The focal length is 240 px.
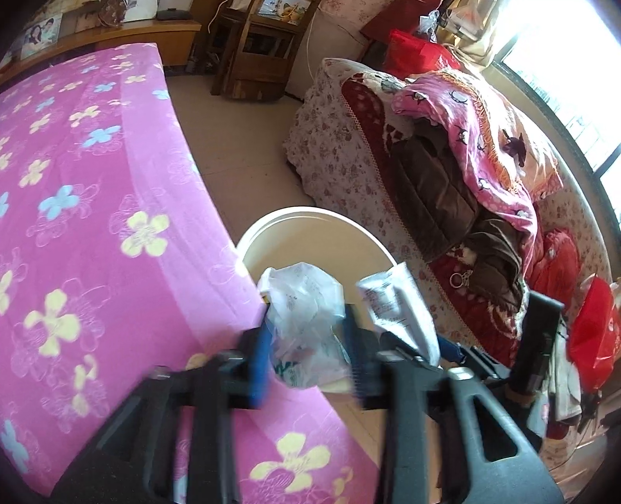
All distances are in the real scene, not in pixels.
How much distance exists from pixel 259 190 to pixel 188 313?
0.749 m

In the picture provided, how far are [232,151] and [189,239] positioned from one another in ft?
2.807

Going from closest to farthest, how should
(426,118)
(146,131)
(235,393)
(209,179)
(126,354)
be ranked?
1. (235,393)
2. (126,354)
3. (146,131)
4. (426,118)
5. (209,179)

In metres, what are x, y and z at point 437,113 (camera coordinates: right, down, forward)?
(0.271, -0.295, 0.396)

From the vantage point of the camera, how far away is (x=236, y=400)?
0.067 meters

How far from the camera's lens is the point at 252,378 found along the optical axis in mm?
74

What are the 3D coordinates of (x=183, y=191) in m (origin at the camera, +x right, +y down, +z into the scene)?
(-0.102, -0.049, 0.171)

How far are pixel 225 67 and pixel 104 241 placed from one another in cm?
128.5

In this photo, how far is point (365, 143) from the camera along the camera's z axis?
59.7 centimetres

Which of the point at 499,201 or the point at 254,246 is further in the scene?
the point at 499,201

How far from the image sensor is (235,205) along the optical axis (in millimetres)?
750

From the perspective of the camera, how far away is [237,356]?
81 millimetres

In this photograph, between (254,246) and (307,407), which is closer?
(307,407)

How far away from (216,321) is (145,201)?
108 millimetres

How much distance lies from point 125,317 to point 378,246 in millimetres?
349

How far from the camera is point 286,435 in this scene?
0.374 feet

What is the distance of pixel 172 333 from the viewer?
118 millimetres

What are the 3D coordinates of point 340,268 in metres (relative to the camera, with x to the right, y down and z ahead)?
(0.053, 0.029, 0.425)

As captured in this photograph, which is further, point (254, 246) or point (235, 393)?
point (254, 246)

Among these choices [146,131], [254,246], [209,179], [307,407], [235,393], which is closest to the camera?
[235,393]

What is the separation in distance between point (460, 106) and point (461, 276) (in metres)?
0.393

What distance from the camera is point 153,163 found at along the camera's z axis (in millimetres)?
170

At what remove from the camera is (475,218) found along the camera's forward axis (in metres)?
0.477
